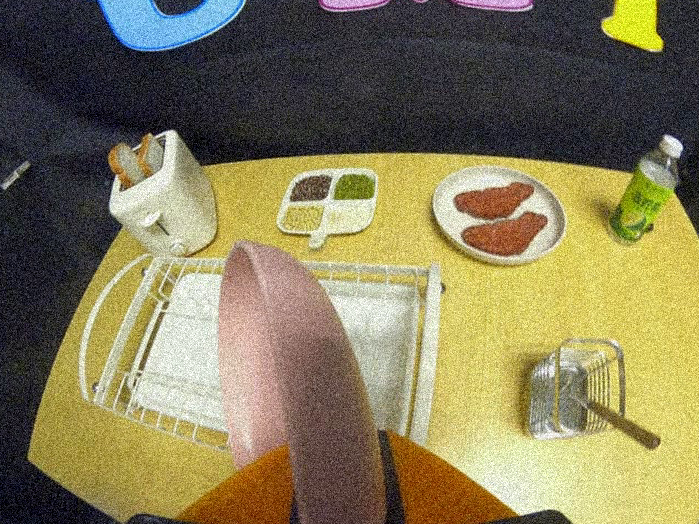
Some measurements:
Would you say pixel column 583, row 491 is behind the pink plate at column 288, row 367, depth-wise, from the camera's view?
Yep.
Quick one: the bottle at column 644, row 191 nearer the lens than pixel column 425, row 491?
Nope.
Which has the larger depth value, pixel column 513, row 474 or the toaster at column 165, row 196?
The toaster at column 165, row 196.
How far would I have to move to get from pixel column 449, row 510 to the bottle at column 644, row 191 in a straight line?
20.1 inches.
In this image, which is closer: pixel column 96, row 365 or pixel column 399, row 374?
Pixel column 399, row 374.
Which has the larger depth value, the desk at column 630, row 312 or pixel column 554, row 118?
Pixel column 554, row 118.
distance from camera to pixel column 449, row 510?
2.9 inches.
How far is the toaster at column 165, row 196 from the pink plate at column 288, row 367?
18.0 inches.
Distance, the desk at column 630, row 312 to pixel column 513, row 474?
11.6 inches.
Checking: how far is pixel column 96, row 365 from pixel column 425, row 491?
22.8 inches.
